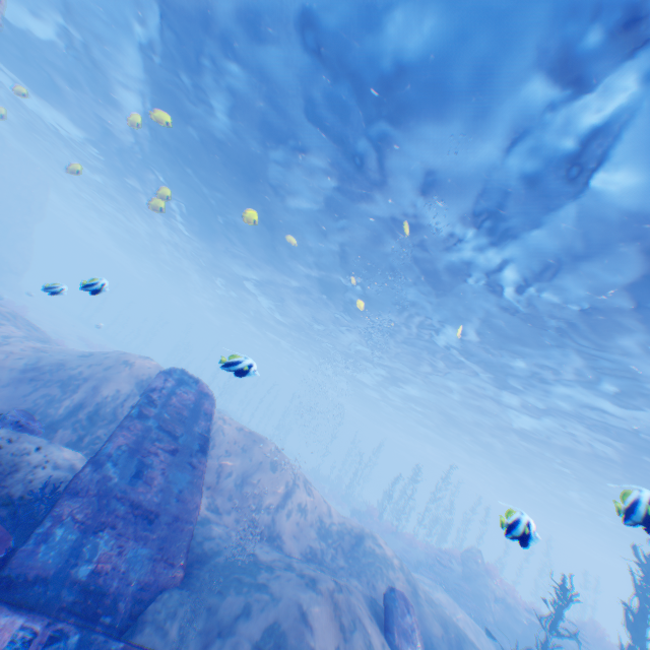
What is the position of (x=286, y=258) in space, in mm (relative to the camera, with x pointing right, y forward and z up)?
(-2503, 21359, 4372)

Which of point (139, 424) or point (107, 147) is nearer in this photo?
point (139, 424)

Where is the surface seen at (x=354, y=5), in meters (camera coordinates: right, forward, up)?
(0.68, 7.38, 7.25)

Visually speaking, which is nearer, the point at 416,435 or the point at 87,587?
the point at 87,587

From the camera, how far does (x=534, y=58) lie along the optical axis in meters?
6.50

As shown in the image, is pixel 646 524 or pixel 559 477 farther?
pixel 559 477

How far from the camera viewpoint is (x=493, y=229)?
10.5 metres

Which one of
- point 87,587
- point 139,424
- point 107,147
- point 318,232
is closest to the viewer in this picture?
point 87,587

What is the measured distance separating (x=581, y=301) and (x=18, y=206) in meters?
50.2

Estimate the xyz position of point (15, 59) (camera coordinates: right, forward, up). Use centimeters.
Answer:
(-1731, 1819, 1486)

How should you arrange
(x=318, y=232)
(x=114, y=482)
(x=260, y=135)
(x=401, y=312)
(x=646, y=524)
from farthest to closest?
(x=401, y=312)
(x=318, y=232)
(x=260, y=135)
(x=114, y=482)
(x=646, y=524)

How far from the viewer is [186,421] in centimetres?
835

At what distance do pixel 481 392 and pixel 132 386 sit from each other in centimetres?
2142

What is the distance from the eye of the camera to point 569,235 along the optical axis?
9.30 meters

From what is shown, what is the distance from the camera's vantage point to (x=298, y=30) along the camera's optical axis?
28.0 ft

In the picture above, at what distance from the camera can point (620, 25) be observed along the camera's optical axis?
556 cm

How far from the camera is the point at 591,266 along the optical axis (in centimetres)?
978

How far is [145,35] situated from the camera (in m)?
11.5

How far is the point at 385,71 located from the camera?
823 centimetres

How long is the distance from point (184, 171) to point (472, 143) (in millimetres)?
16196

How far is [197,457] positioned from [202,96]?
13077mm

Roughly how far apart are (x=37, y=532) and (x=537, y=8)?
486 inches

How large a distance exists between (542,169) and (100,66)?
18433 millimetres
